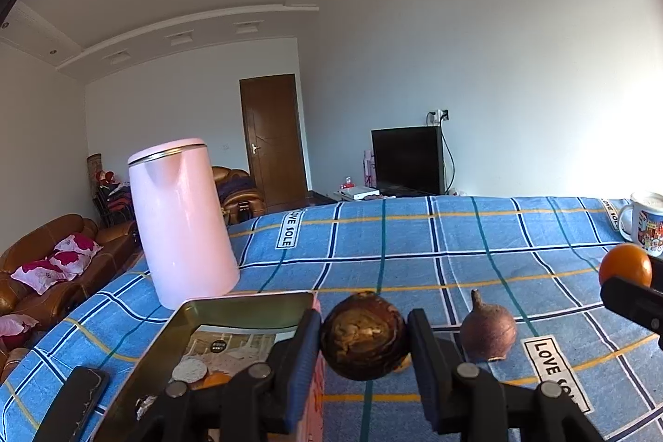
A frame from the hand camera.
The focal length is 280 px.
Q: Which way, right or left, should you tell someone standing in front of the camera and facing it to turn so the pink kettle is straight ahead?
A: right
Q: If the arm must stay on the far side of the pink kettle from the brown fruit seen at x=365, y=341, which side of the pink kettle should it be on, left or right?
A: left
Q: If this photo were rotated 180 degrees, which would then sit nearer the bottom edge, the brown fruit seen at x=365, y=341 or the pink kettle?
A: the pink kettle
